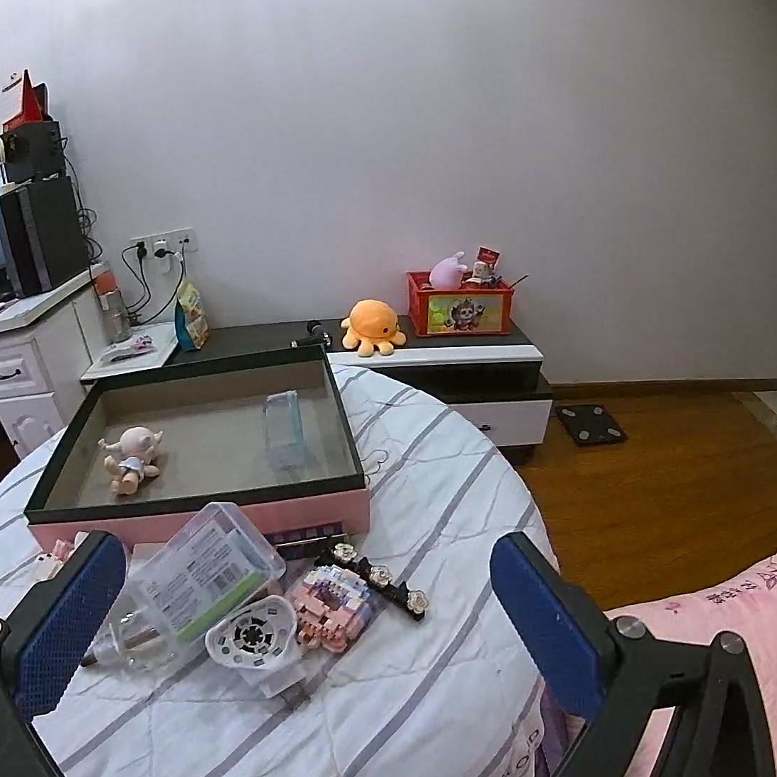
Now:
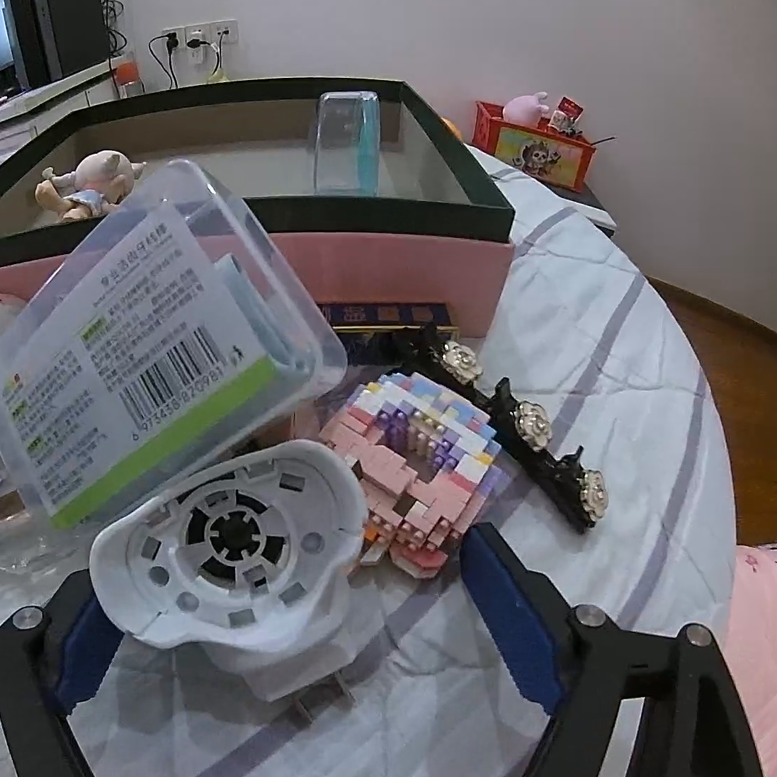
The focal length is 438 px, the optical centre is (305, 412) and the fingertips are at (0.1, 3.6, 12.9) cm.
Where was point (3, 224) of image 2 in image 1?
[72, 474]
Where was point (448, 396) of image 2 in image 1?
[344, 573]
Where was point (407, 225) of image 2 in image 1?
[314, 491]
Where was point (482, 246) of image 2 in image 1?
[352, 494]
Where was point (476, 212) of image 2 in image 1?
[349, 478]
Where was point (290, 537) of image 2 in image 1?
[274, 632]
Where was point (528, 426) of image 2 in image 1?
[374, 576]
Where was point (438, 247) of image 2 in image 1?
[330, 499]
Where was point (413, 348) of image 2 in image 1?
[323, 549]
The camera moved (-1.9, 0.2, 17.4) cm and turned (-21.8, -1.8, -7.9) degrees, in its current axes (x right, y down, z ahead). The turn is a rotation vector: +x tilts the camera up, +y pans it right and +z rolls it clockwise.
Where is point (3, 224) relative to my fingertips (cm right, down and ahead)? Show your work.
In image 1: (72, 474)
Lens distortion: too large to triangulate
Depth by eye ~ 21.7 cm
Right of the camera ~ -19.8 cm
Down from the camera ~ -12.4 cm
From the fingertips = (right, down, depth) - fingertips = (-19.8, -12.4, 21.7) - (0.1, 3.6, 12.9) = (-19.9, -16.0, 8.8) cm
Between the fingers? no
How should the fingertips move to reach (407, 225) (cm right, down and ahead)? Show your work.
In image 1: (314, 491)
Lens distortion: too large to triangulate
Depth by eye ~ 13.8 cm
Right of the camera ~ 3.5 cm
Down from the camera ~ -6.4 cm
From the fingertips = (right, down, depth) - fingertips = (3.5, -6.4, 13.8) - (0.1, 3.6, 12.9) = (3.4, -10.0, 0.9) cm
Between the fingers? no
